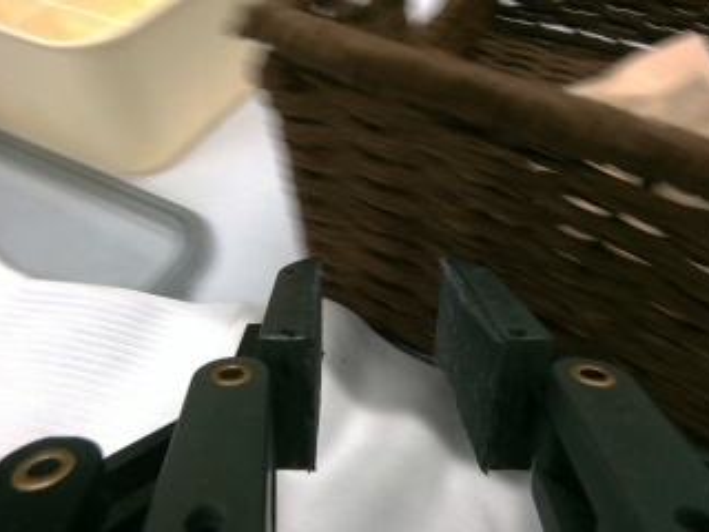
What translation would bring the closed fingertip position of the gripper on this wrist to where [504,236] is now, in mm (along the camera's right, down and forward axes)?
(32, -14, 9)

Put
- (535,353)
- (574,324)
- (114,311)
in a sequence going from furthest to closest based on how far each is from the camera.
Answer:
(114,311) > (574,324) > (535,353)

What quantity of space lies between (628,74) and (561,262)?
193 mm

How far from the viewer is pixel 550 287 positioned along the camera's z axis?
12.9cm

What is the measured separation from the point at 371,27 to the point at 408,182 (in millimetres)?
65

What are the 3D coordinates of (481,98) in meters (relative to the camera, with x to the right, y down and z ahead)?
(0.024, -0.032, 0.092)

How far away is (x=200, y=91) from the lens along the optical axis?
0.250 m

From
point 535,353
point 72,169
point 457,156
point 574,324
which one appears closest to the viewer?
point 535,353

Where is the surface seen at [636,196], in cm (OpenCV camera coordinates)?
(5.4, -1.3, 9.3)

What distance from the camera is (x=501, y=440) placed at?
7.9 centimetres

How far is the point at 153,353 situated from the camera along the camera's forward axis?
0.609 ft

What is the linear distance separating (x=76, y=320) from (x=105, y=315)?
0.012 meters

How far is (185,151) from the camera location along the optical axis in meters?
0.261

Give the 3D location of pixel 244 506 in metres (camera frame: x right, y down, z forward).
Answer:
(-0.011, 0.024, 0.047)

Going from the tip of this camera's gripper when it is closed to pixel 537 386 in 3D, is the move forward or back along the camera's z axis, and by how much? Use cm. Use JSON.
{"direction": "back", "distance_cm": 3.7}

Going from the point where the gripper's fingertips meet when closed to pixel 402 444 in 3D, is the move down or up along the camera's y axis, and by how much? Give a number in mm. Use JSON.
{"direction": "down", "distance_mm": 55}

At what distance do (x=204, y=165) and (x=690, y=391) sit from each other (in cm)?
22.8

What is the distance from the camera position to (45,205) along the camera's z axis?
0.777 ft

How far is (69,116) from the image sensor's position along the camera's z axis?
0.224 m

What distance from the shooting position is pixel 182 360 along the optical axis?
18.5 centimetres

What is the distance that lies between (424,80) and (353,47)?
17 millimetres

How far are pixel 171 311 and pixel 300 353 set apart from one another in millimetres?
138

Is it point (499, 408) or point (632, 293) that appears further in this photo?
point (632, 293)

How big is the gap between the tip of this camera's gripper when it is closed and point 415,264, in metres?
0.040

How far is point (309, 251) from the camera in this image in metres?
0.171

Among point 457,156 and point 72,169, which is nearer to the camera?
point 457,156

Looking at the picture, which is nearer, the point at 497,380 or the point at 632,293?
the point at 497,380
